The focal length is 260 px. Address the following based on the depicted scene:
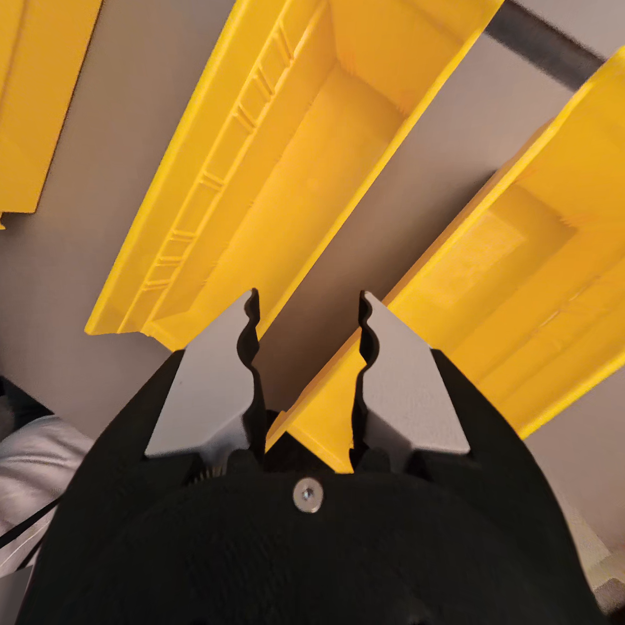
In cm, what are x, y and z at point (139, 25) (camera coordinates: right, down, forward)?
(-15.2, -25.4, 23.1)

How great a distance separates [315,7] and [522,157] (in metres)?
0.149

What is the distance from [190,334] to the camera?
0.249 m

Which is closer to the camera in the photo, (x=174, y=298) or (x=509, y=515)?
(x=509, y=515)

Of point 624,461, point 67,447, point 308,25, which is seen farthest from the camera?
point 67,447

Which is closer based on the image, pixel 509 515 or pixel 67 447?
pixel 509 515

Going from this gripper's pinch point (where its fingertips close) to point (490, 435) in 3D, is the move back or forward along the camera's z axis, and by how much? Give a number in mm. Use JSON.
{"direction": "back", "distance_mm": 89}

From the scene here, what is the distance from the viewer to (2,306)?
329 millimetres

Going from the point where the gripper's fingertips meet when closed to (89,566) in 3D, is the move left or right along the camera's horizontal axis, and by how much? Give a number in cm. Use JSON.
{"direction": "left", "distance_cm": 3.6}

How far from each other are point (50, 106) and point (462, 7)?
0.340m

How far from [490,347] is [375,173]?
0.537 feet

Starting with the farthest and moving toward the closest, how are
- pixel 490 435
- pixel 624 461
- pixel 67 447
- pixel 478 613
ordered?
pixel 67 447
pixel 624 461
pixel 490 435
pixel 478 613

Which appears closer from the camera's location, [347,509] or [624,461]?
[347,509]

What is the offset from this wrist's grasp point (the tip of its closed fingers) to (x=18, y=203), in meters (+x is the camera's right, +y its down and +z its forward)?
(-0.300, -0.099, 0.116)

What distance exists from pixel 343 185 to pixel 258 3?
121 mm

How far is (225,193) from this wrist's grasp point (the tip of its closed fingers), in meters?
0.113

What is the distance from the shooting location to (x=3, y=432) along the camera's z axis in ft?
1.857

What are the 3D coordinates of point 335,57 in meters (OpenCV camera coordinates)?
(0.018, -0.196, 0.201)

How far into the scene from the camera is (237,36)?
0.436 feet

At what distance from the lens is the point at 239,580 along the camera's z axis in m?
0.040

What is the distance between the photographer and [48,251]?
299 mm

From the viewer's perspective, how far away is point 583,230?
0.200 m

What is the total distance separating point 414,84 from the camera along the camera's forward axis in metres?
0.173

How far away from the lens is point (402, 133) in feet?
0.439

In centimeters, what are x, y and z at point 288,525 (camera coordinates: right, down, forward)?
(-0.4, 3.8, 4.6)

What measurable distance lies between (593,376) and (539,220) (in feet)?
0.438

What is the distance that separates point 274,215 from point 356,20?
0.136 m
